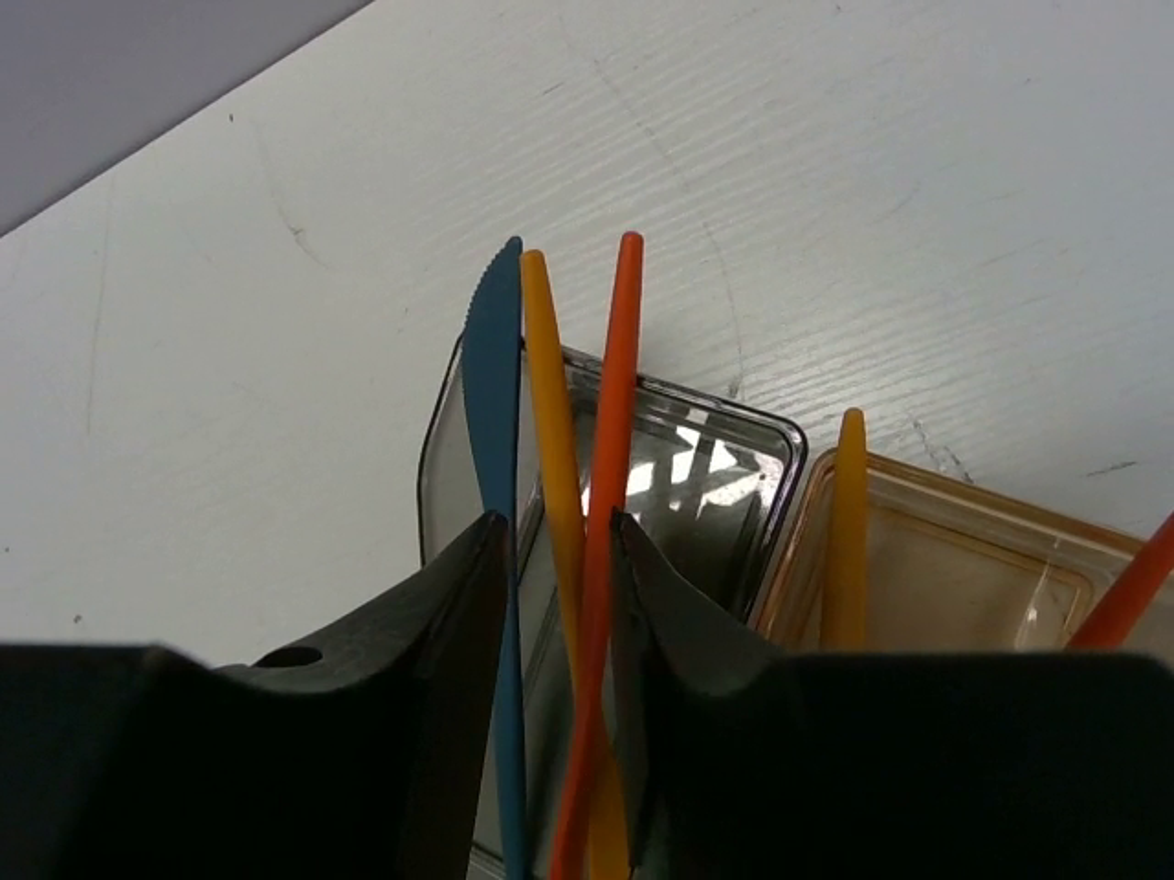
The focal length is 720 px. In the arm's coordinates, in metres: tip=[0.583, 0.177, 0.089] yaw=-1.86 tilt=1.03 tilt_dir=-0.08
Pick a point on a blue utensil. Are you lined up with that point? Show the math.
Blue utensil: pixel (490, 343)
Where the gripper would land if lowered straight down: (567, 530)
Gap right in the picture ~ -0.014 m
Gap up in the picture ~ 0.041 m
Picture right, in the arm's axes = (cos(yaw), sin(yaw)) = (cos(-1.86), sin(-1.86)) = (-0.285, -0.958)
Picture up, in the arm's axes = (-sin(yaw), cos(yaw)) = (0.958, -0.285)
Move = gap right * picture right + gap up * picture up = -0.014 * (-0.285, -0.958) + 0.041 * (0.958, -0.285) = (0.043, 0.002) m
Goal = tip + move = (0.583, 0.177) + (0.043, 0.002) = (0.626, 0.179) m
Distance to move = sqrt(0.043**2 + 0.002**2) = 0.043 m
Lined up (within 0.02 m)? 0.043 >= 0.02, so no
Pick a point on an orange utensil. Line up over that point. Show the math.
Orange utensil: pixel (617, 384)
Where the gripper would land if lowered straight down: (567, 530)
Gap right in the picture ~ 0.013 m
Gap up in the picture ~ 0.031 m
Picture right, in the arm's axes = (cos(yaw), sin(yaw)) = (cos(-1.86), sin(-1.86)) = (-0.285, -0.958)
Picture up, in the arm's axes = (-sin(yaw), cos(yaw)) = (0.958, -0.285)
Move = gap right * picture right + gap up * picture up = 0.013 * (-0.285, -0.958) + 0.031 * (0.958, -0.285) = (0.026, -0.021) m
Goal = tip + move = (0.583, 0.177) + (0.026, -0.021) = (0.609, 0.156) m
Distance to move = sqrt(0.026**2 + (-0.021)**2) = 0.033 m
Lined up to begin with (within 0.02 m)? 0.033 >= 0.02, so no
